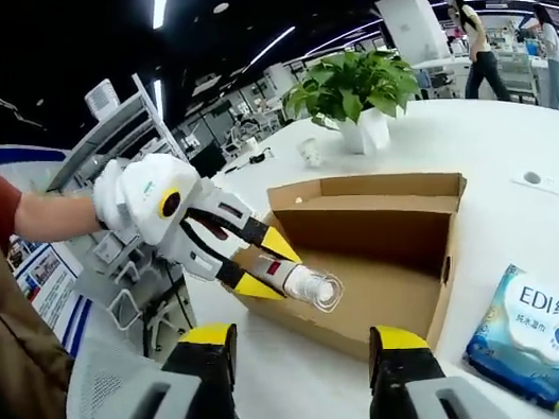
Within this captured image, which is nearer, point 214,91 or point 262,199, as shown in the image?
point 262,199

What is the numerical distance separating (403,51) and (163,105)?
17.624ft

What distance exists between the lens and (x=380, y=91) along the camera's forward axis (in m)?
0.463

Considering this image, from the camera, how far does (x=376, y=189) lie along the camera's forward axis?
396mm

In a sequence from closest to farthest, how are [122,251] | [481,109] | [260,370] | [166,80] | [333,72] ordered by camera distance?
[260,370], [333,72], [481,109], [122,251], [166,80]

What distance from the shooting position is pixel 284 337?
0.270 m

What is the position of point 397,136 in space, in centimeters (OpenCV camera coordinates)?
(36.2, -23.7, 60.7)

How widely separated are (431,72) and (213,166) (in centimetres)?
396.6

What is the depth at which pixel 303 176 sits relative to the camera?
0.684 meters

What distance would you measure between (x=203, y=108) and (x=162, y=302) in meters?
5.062

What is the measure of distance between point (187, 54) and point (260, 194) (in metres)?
3.786

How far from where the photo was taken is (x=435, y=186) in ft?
1.011

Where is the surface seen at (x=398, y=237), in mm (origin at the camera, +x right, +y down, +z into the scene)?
(148, 34, 251)

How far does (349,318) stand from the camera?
0.242m

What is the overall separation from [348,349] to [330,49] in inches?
246.67

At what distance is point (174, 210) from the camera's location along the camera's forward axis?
0.170m

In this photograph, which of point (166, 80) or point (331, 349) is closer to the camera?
point (331, 349)

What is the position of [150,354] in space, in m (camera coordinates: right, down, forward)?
(-1.197, 1.243, 1.429)

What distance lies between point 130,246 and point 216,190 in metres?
2.103

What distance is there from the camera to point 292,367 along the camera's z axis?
0.226 m

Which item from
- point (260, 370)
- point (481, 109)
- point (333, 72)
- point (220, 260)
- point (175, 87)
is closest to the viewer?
point (220, 260)

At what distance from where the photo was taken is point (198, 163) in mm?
2396
